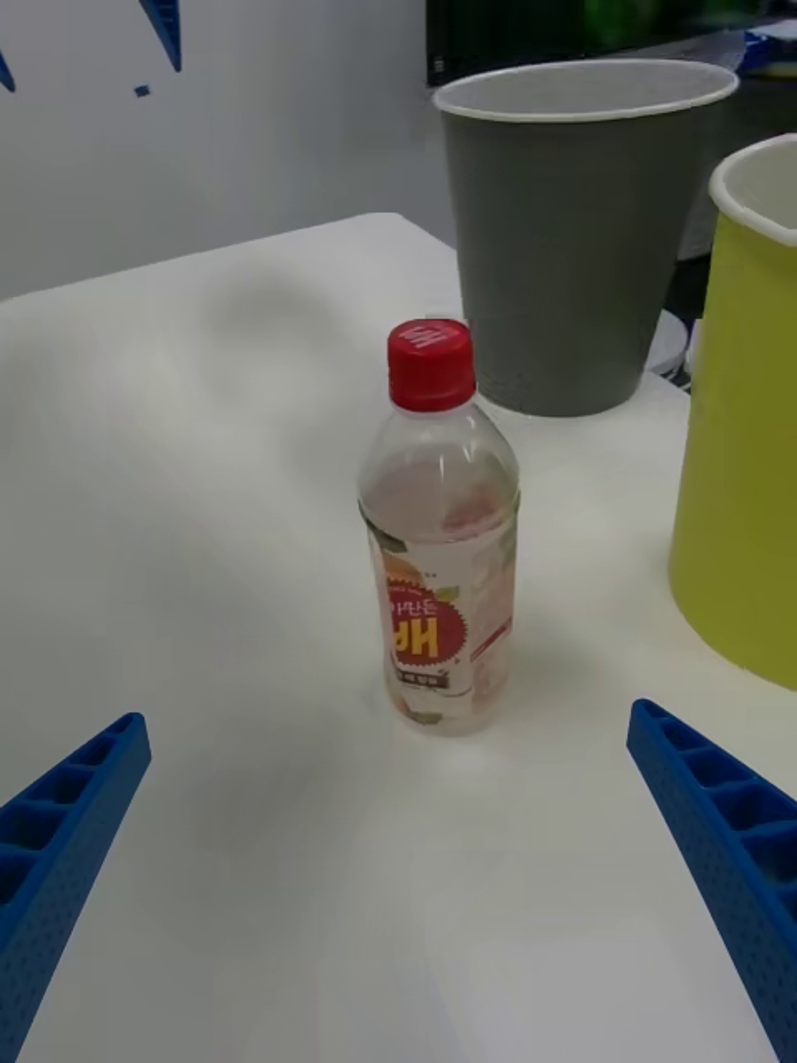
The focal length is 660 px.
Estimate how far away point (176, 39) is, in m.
0.455
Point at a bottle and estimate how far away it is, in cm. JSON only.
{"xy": [439, 530], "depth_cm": 25.0}
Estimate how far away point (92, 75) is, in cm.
141.0
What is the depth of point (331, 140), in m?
1.709
